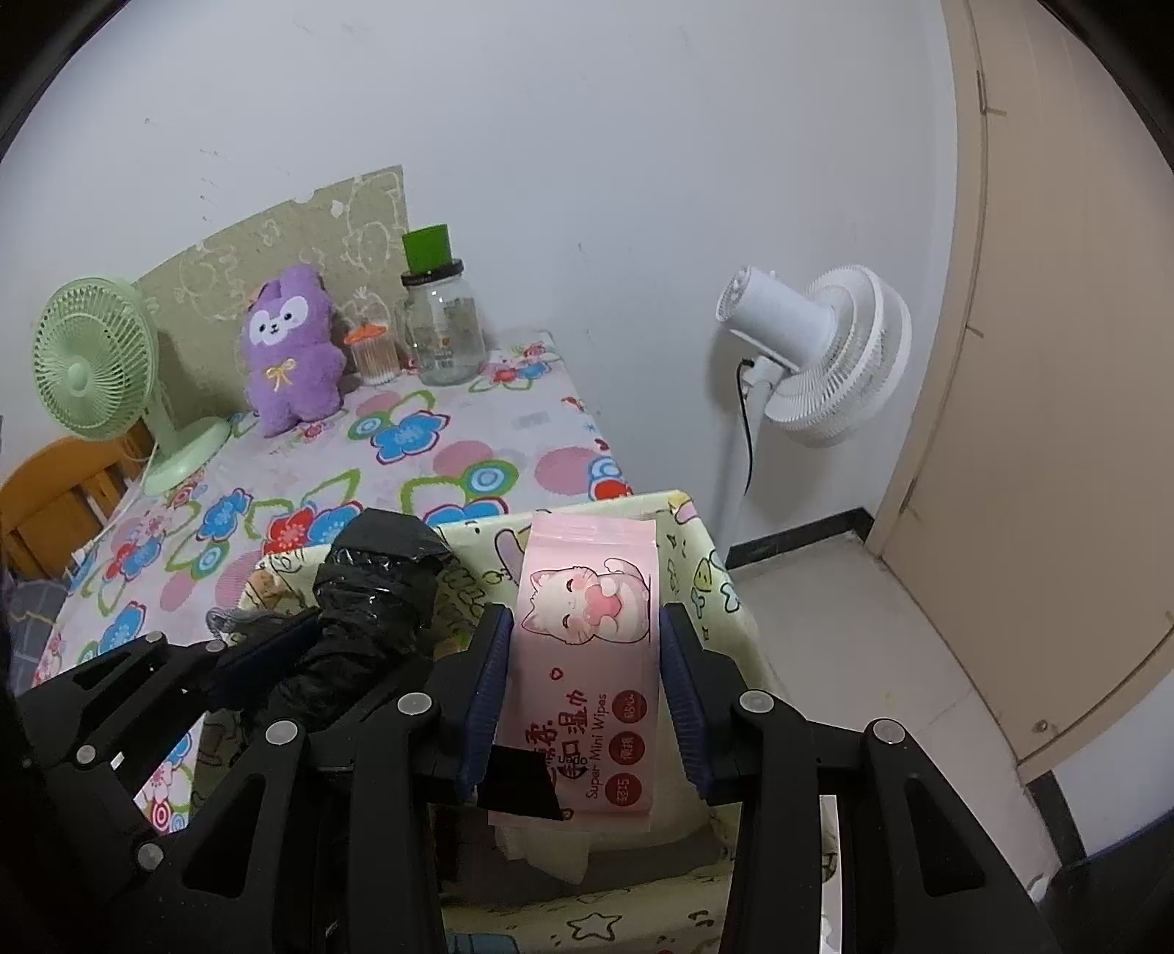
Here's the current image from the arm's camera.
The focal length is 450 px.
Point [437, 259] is 0.15 m above the table.
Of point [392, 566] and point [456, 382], point [392, 566] is higher.
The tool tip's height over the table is 0.10 m.
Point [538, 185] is 0.21 m above the table.
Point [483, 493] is 0.00 m above the table.
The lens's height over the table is 0.22 m.
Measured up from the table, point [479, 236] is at 0.15 m.
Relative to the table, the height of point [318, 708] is 0.11 m.
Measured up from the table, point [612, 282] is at 0.06 m.
